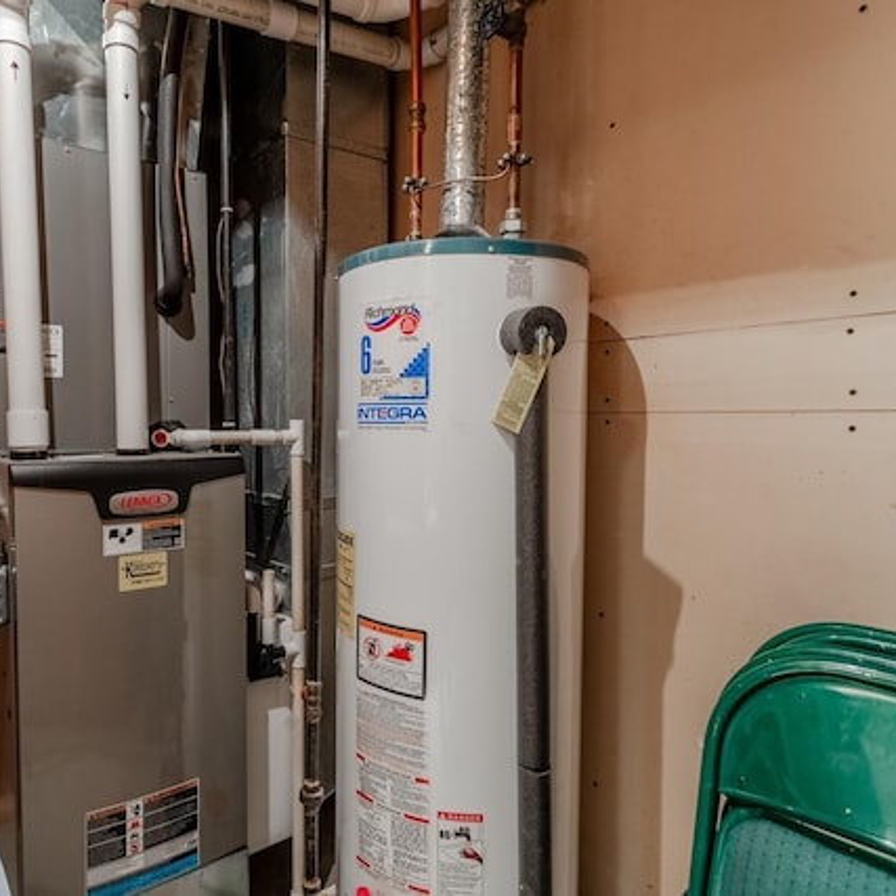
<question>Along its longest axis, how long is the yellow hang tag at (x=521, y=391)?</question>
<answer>0.15m</answer>
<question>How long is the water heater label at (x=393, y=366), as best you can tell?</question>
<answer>0.21m</answer>
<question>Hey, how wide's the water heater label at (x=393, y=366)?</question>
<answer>0.12m</answer>
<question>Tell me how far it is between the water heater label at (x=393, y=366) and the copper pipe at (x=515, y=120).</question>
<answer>0.57m</answer>
